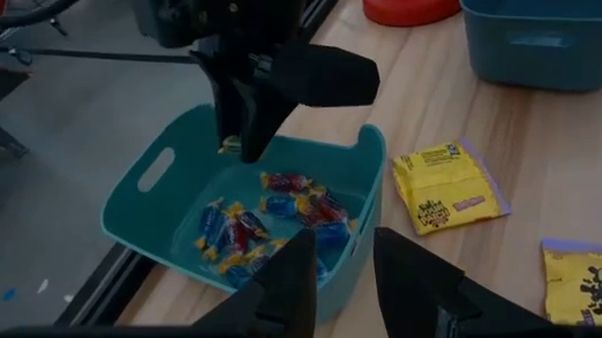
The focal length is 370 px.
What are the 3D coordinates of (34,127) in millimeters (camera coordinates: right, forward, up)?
(-1703, 2391, 264)

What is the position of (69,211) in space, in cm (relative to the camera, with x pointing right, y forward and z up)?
(-109.1, 175.8, -20.2)

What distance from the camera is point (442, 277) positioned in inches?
2.83

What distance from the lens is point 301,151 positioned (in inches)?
12.78

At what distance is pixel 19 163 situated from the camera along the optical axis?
2.170m

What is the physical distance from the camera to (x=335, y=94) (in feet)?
0.672

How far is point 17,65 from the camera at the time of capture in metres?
3.160

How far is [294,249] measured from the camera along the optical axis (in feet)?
0.288

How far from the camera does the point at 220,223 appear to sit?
0.330m

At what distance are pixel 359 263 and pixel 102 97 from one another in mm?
2552

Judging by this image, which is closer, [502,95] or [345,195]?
[345,195]

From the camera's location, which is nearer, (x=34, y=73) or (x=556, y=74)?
(x=556, y=74)

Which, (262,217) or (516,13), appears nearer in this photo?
(262,217)

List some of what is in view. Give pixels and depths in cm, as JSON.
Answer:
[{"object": "yellow packet", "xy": [448, 183], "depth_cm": 29.7}]

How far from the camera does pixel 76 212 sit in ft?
5.704

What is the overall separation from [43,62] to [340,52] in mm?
3568

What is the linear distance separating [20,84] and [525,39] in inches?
138.43

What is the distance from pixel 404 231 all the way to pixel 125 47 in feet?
9.741
